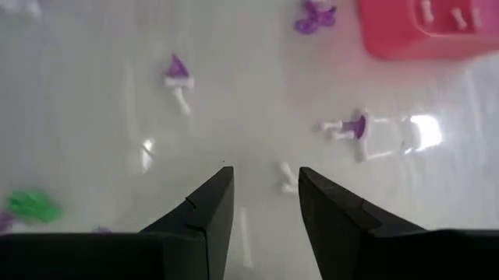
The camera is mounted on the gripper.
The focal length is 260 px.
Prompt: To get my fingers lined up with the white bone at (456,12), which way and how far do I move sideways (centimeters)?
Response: 23.7 centimeters to the right.

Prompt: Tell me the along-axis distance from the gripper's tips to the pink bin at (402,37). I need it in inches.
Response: Approximately 5.7 inches.

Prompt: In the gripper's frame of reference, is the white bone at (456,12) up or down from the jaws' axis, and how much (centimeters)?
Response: 9.0 centimeters up.

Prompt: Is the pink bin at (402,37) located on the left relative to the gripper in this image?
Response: Nope.

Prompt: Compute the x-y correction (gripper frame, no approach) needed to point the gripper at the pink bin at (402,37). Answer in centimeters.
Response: 12.6 centimeters to the right; 6.1 centimeters up.

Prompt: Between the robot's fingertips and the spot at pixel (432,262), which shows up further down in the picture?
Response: The spot at pixel (432,262).

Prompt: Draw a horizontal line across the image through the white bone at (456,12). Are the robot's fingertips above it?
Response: Nope.

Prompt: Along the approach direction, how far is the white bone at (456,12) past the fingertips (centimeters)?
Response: Approximately 23.9 centimeters.

